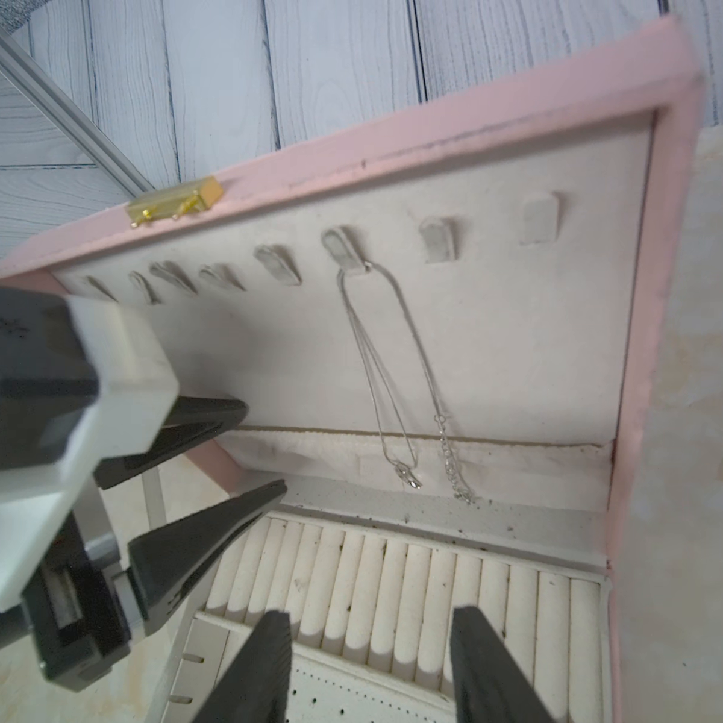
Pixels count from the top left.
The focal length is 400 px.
> Scanning the photo from top to bottom, which of the lid at (516,326) or the ridges at (421,595) would you reach first?
The lid
> For an arm entering from the left edge of the camera's view, which of the hook at (342,246) or the lid at (516,326) is first in line?
The hook
> Assuming identical actual sizes, which would cover more pixels: the lid at (516,326) or the ridges at (421,595)?
The lid
> In image coordinates where x increases rightward, what sign, negative or positive, does the horizontal displacement from the hook at (342,246) to the lid at (516,326) have?
Positive
